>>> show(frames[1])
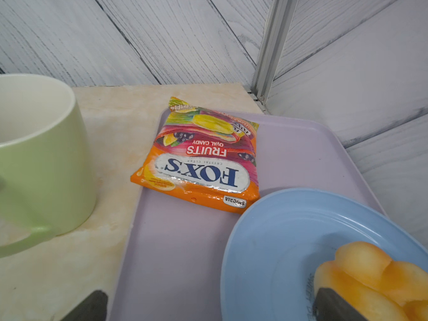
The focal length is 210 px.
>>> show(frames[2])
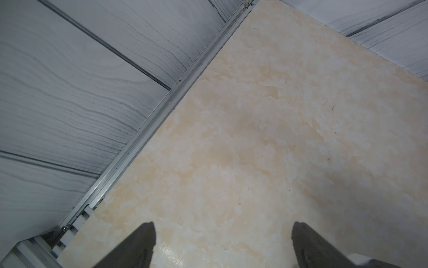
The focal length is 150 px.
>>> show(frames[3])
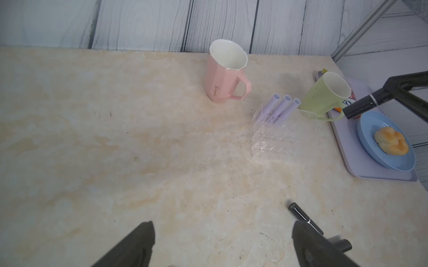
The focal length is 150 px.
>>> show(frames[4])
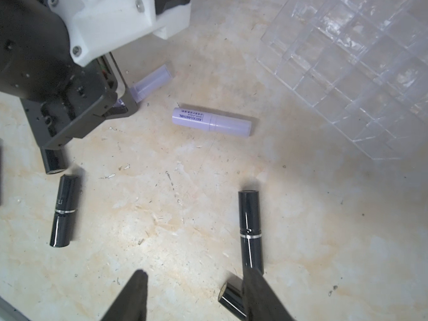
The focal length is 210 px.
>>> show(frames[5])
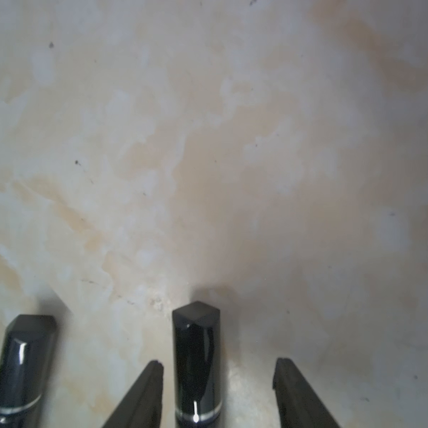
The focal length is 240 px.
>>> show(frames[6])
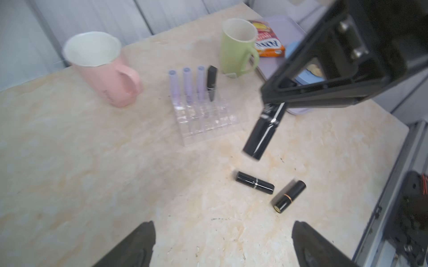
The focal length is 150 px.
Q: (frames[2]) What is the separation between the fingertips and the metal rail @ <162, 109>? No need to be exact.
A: 284 millimeters
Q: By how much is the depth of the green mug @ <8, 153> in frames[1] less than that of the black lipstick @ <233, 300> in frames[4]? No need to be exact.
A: 91 millimeters
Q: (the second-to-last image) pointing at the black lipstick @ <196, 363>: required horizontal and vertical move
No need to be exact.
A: Left: 9 millimeters, up: 2 millimeters
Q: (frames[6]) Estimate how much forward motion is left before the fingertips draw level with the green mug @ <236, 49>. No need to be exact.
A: 326 millimeters
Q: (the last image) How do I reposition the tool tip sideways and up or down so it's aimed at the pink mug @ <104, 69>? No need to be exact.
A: Left: 185 millimeters, up: 76 millimeters
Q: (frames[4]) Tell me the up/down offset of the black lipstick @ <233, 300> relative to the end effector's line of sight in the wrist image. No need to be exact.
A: Down: 120 millimeters
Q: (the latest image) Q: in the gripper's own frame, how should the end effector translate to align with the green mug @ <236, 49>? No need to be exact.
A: Right: 39 millimeters, up: 110 millimeters
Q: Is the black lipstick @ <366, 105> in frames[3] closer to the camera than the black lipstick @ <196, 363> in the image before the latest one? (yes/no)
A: No
